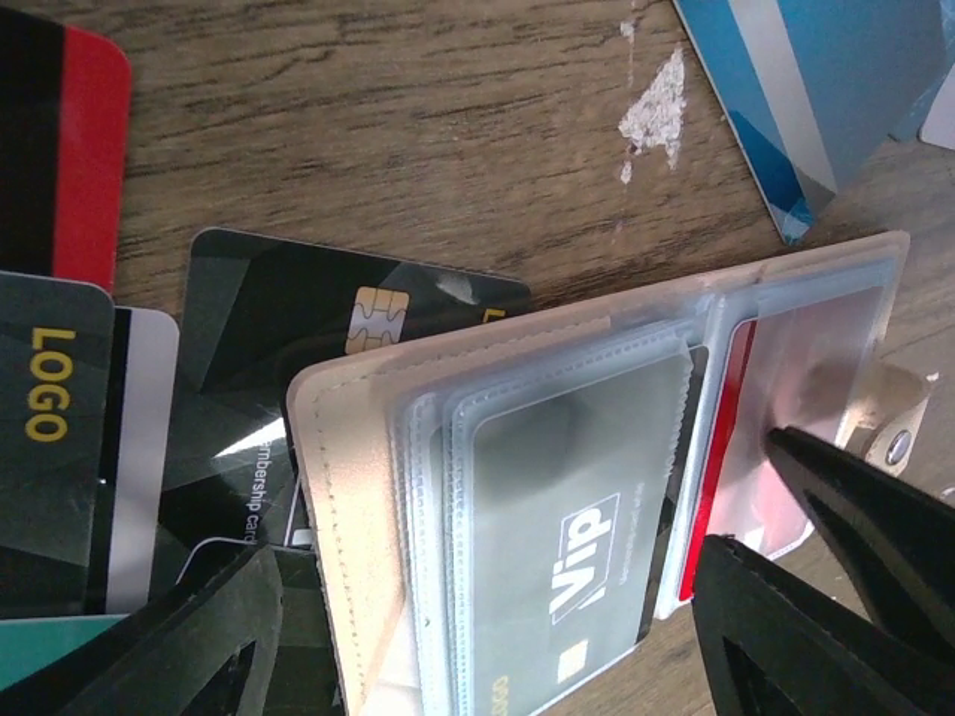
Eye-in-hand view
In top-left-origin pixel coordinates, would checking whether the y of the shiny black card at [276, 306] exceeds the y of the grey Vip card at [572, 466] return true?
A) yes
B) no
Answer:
B
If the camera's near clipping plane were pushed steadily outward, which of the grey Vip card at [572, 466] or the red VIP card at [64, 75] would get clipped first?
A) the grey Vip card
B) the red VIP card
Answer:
B
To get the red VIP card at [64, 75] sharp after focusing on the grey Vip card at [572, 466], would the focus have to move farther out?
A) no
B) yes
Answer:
A
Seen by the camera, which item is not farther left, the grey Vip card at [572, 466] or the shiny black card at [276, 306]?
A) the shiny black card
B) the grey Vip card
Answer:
B
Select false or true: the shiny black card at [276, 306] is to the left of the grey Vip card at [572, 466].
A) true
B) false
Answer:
A
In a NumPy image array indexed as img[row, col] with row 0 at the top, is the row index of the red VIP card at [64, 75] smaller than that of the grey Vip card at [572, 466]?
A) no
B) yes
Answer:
B
